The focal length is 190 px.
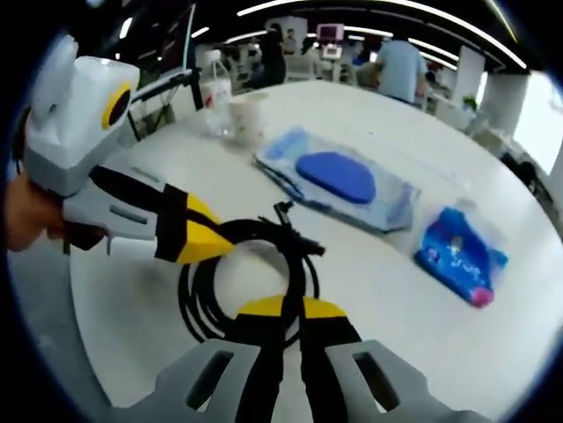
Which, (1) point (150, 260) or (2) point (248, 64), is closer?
(1) point (150, 260)

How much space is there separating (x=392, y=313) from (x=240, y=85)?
4.20 meters

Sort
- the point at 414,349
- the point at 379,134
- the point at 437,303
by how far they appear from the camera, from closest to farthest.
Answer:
1. the point at 414,349
2. the point at 437,303
3. the point at 379,134

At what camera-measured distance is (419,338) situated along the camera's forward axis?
0.10m

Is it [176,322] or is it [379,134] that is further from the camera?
[379,134]

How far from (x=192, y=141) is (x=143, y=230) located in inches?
12.42

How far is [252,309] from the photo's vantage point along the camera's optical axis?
85mm

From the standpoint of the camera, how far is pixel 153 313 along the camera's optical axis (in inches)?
4.69

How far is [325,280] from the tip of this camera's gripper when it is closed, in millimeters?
28

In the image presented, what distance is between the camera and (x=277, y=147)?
25.4 centimetres

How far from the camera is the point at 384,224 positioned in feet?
0.57

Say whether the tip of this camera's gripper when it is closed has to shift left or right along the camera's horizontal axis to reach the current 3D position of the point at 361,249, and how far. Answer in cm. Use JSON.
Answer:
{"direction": "right", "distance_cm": 5.8}

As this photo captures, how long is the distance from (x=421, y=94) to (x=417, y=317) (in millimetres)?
2914

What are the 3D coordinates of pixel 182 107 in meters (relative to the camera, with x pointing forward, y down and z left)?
(1.378, -1.051, 1.054)

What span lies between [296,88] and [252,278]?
29.31 inches

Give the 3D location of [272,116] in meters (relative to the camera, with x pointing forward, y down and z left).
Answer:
(0.390, -0.227, 0.042)

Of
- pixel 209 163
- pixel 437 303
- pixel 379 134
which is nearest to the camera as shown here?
pixel 437 303

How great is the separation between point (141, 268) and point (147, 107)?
1.88m

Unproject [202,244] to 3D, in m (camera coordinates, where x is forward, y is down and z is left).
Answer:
(0.114, 0.020, 0.058)

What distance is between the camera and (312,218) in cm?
19.3

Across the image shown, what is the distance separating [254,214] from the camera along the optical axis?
0.20 m

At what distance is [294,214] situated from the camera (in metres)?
0.20

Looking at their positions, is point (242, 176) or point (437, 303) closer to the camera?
point (437, 303)

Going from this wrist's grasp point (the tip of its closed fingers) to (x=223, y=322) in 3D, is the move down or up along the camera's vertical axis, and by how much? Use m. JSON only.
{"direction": "down", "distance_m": 0.029}

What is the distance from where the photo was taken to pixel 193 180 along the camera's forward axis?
239 mm

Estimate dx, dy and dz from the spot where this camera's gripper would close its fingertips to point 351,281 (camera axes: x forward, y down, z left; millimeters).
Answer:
(20, 2, -41)

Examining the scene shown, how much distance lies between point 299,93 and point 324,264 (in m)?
0.62
